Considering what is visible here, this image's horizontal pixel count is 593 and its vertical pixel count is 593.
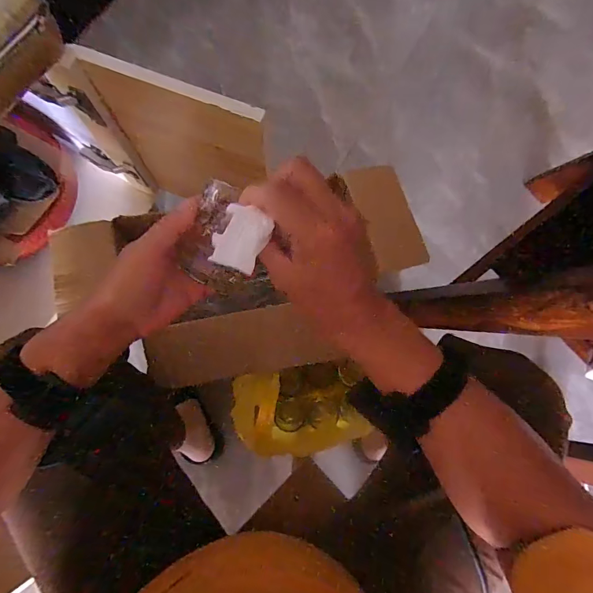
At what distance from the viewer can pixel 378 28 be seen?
3.570ft

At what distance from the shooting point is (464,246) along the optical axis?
0.88 meters

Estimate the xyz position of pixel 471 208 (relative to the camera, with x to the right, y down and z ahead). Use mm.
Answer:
(428, -214, 915)

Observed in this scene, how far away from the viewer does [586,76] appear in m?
1.00

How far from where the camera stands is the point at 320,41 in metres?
1.04

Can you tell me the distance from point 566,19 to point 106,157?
1249 mm

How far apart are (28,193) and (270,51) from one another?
0.74 metres

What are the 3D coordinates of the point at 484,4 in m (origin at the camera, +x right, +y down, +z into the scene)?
(0.552, -0.860, 1.101)

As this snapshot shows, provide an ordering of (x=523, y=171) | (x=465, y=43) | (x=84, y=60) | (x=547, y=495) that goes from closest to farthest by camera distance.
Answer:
(x=547, y=495) < (x=84, y=60) < (x=523, y=171) < (x=465, y=43)

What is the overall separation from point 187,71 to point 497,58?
2.824ft

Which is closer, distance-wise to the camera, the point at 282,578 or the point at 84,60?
the point at 282,578

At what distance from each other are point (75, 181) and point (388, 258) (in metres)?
0.59

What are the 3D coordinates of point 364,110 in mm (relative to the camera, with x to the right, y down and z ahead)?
(180, -493, 989)

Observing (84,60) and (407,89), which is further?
(407,89)

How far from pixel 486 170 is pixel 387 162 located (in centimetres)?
25.2

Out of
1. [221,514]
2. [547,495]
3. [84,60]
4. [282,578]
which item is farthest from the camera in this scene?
[221,514]

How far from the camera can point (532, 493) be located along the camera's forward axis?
271mm

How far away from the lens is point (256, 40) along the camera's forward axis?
1.03 meters

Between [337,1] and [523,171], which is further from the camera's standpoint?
[337,1]

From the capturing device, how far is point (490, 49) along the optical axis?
41.65 inches

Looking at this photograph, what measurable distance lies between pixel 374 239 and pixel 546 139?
0.71 metres

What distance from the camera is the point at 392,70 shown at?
1.04 m

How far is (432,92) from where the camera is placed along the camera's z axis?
3.337ft
